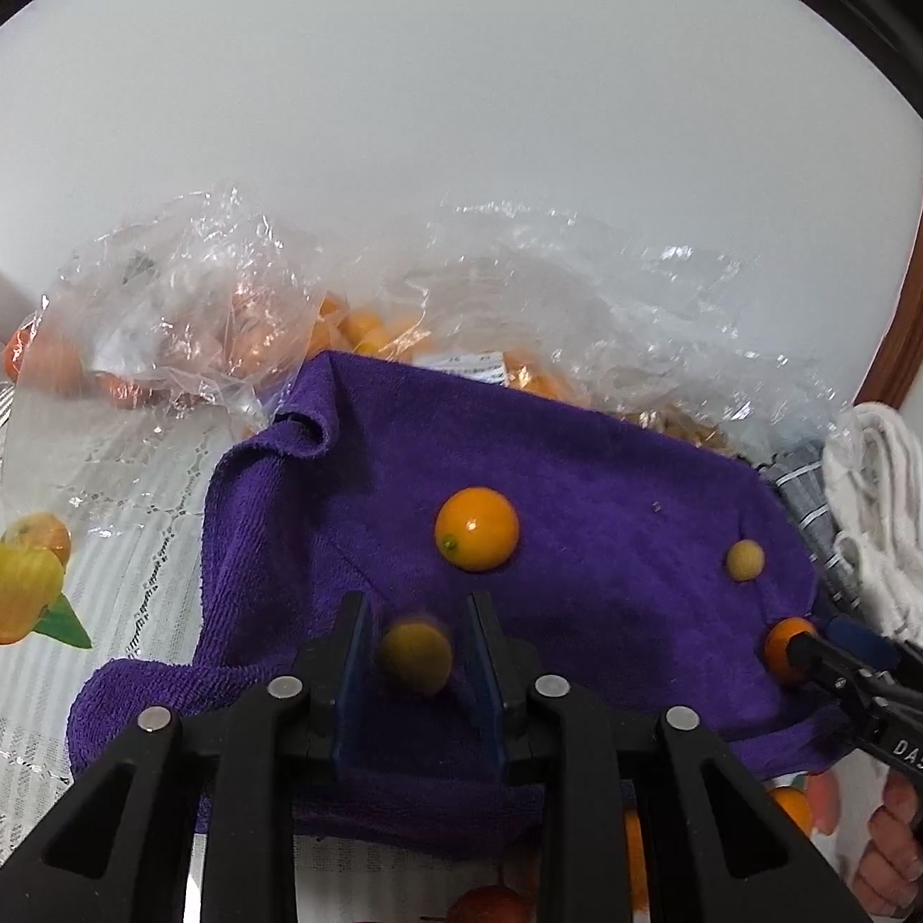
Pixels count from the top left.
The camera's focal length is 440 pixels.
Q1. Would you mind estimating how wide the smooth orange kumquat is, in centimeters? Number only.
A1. 3.5

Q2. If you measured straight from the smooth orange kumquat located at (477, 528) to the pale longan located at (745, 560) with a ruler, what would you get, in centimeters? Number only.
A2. 18.2

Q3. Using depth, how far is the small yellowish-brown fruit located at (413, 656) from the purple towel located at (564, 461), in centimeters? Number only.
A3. 17.1

